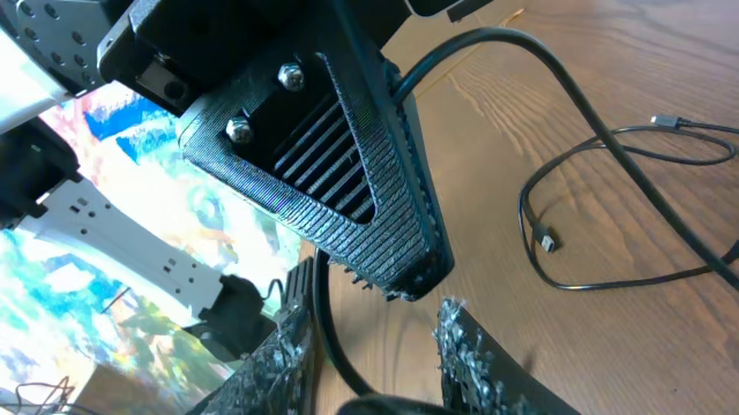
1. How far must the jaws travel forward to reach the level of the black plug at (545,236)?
around 10.0 inches
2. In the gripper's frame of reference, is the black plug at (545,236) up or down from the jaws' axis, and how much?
down by 4.4 inches
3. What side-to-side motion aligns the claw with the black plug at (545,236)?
right by 7.0 inches
